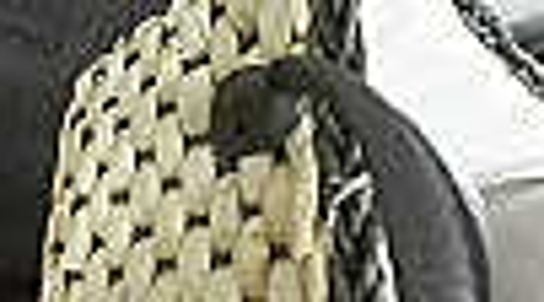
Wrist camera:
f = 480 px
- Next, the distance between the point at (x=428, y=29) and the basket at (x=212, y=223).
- 0.144 meters
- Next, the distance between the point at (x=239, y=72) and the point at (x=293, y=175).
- 0.041 meters
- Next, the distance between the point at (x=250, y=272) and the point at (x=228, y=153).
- 0.042 meters
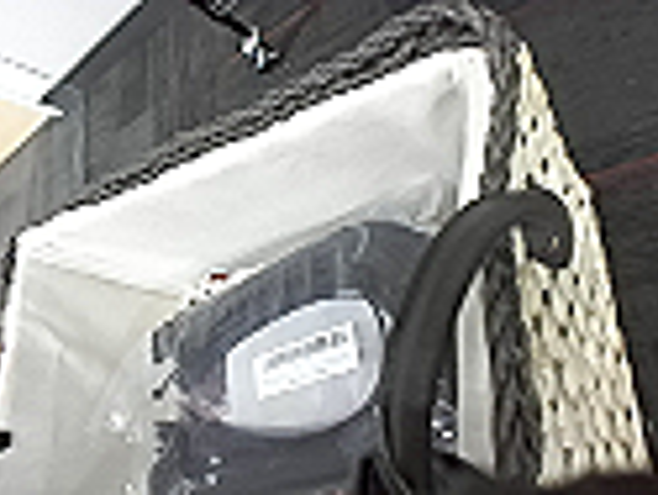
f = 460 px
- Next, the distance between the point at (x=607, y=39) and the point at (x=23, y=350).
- 0.790 meters
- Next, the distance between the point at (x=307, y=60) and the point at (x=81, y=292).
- 0.855 meters
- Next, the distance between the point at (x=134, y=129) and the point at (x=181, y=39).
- 0.333 meters
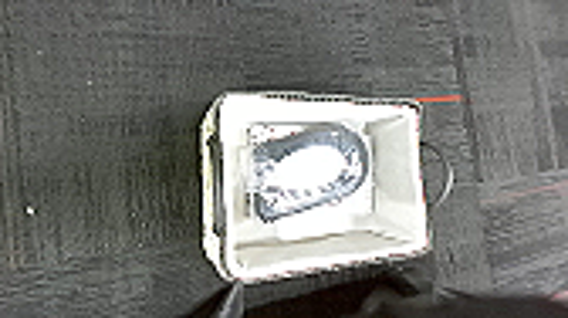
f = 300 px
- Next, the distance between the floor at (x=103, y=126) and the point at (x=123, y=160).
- 0.070 meters
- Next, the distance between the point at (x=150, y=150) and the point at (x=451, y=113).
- 0.789 meters
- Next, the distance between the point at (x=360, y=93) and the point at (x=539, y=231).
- 0.740 meters
